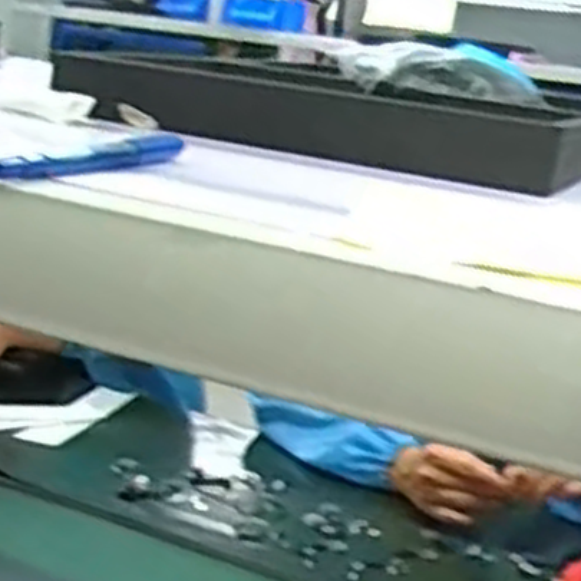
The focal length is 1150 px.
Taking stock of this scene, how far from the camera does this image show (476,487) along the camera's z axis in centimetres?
127.4

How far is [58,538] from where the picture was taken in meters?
1.160

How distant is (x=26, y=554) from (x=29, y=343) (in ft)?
1.055

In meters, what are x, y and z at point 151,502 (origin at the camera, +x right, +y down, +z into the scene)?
(-0.147, 0.223, 1.209)

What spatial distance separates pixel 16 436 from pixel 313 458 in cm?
35.9

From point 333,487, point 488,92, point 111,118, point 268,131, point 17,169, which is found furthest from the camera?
point 333,487

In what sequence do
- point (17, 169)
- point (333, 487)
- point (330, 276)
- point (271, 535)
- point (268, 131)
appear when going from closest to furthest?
point (330, 276) → point (17, 169) → point (268, 131) → point (271, 535) → point (333, 487)

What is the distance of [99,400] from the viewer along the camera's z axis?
1437 mm

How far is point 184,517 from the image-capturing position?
3.936 ft

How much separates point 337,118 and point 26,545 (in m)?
0.595

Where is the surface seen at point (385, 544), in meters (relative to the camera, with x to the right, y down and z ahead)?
(0.098, 0.265, 1.226)

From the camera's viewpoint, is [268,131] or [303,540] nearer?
[268,131]

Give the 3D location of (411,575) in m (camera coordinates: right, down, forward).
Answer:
(0.118, 0.283, 1.167)

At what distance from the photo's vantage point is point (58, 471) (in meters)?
1.222

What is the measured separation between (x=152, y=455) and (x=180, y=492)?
0.081m

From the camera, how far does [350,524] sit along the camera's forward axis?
1.254 metres

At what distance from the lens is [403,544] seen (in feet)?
4.033

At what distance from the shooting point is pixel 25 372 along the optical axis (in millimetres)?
1384

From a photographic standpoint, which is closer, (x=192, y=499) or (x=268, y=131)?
(x=268, y=131)

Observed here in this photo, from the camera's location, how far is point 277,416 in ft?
4.832

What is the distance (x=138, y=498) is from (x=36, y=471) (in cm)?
11.2

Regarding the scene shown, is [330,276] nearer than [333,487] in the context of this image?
Yes

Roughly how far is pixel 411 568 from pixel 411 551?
1.53 inches
